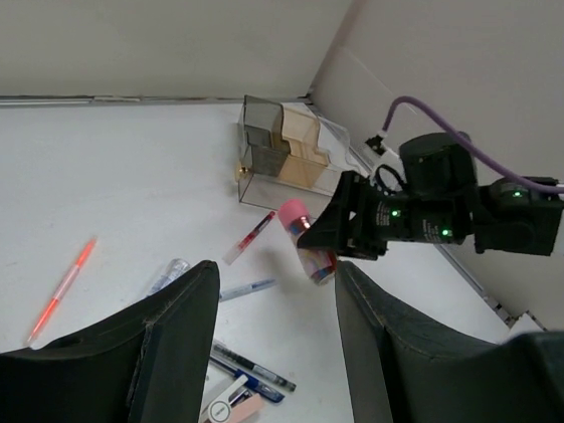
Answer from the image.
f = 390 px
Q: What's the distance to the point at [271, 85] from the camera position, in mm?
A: 961
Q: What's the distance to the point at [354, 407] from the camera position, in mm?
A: 106
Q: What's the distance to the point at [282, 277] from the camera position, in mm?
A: 589
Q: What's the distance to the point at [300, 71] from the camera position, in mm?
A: 979
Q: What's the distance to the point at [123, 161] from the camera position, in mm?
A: 618
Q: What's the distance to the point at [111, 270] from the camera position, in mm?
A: 484
